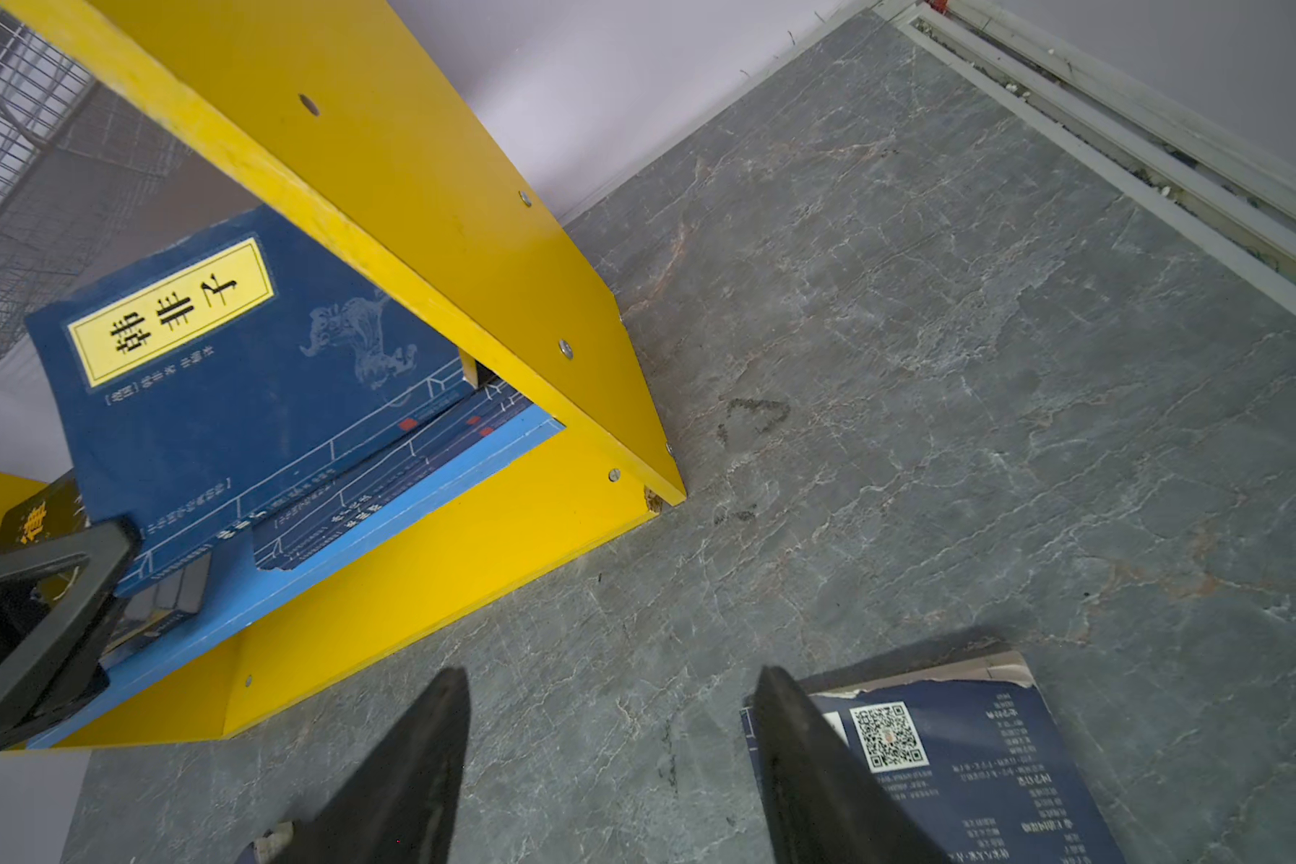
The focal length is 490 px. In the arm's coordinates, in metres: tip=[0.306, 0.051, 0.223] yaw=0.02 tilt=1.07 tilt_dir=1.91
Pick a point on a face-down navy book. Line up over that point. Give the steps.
Face-down navy book: at (961, 757)
Where the gripper would land: (809, 704)
Offset right in the image ~ 0.061 m
Offset up in the image ~ -0.020 m
Image right, in the arm's axes = (cos(yaw), sin(yaw)) = (cos(0.02), sin(0.02)) = (1.000, 0.020)
Image up, in the arm's axes = (-sin(yaw), cos(yaw)) = (-0.020, 1.000)
Move = offset right * image right + offset up * image up = 0.061 * (1.000, 0.020) + (-0.020) * (-0.020, 1.000) = (0.061, -0.019) m
Target = tip + move = (0.306, 0.051) + (0.061, -0.019) = (0.367, 0.032) m
Length of the move = sqrt(0.061**2 + (-0.019)**2) = 0.064 m
Lined up before moving (within 0.02 m)? 0.064 >= 0.02, so no
